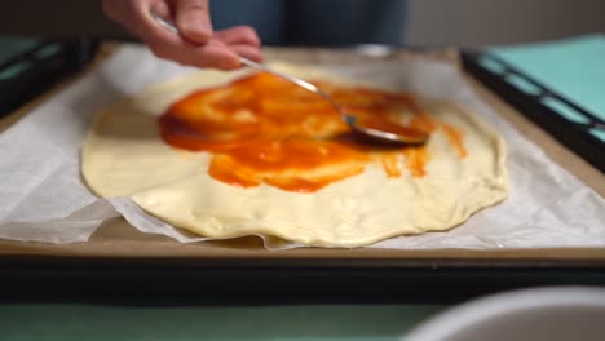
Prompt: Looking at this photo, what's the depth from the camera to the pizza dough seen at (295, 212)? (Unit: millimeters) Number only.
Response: 537

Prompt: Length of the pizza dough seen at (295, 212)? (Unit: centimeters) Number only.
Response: 29.0

